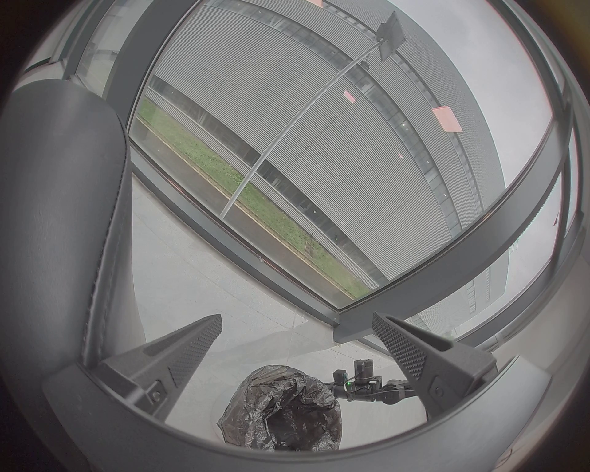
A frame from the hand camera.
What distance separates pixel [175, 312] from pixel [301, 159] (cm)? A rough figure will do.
58 centimeters.
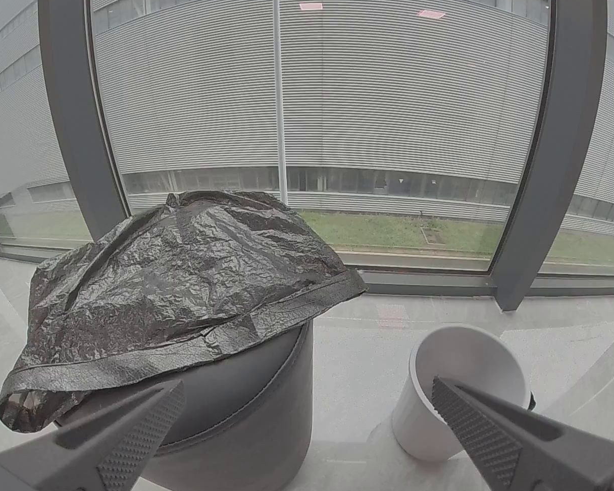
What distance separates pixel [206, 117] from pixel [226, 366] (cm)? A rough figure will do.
75 centimeters.
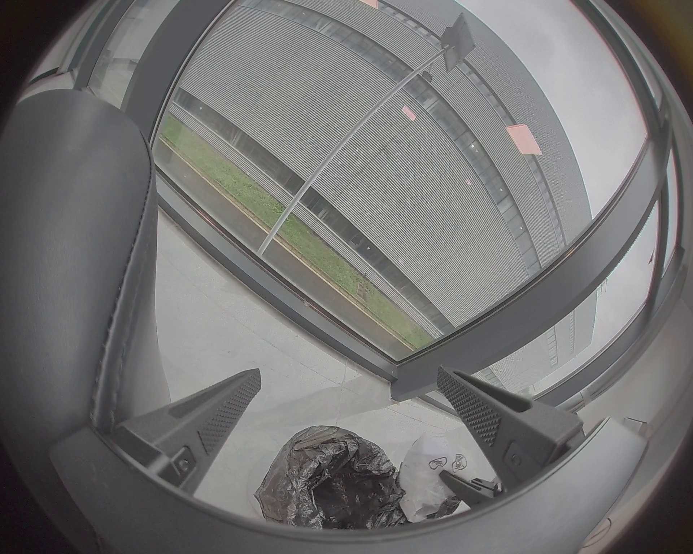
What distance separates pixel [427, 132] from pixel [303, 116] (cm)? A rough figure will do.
32 centimeters.
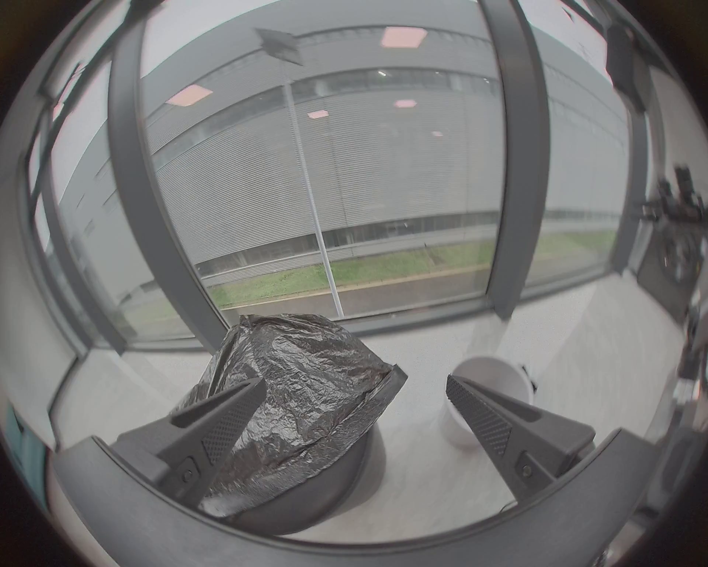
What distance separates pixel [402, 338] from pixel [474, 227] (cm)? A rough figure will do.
57 centimeters.
